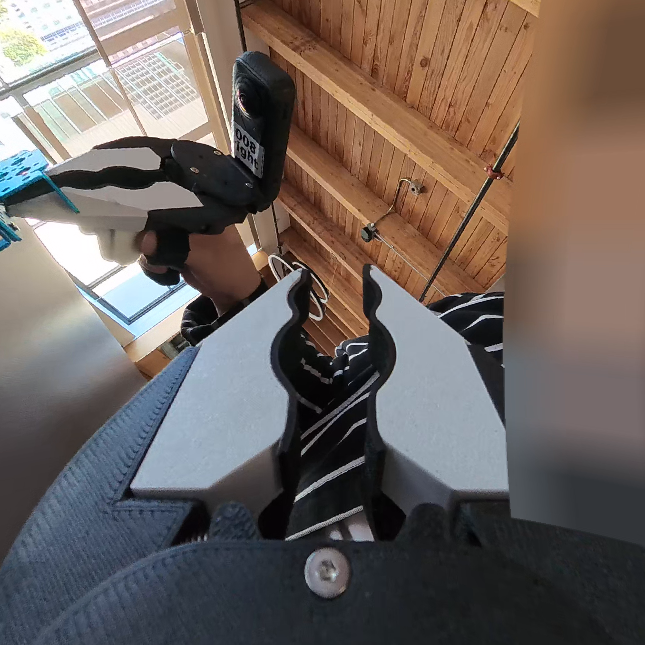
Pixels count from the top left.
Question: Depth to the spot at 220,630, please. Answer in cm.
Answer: 4.8 cm

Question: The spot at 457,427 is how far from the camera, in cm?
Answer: 7.4 cm

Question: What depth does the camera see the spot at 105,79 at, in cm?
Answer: 342.9 cm

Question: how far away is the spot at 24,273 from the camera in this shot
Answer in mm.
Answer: 275 mm

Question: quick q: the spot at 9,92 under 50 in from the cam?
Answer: nope

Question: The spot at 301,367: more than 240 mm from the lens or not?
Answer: yep

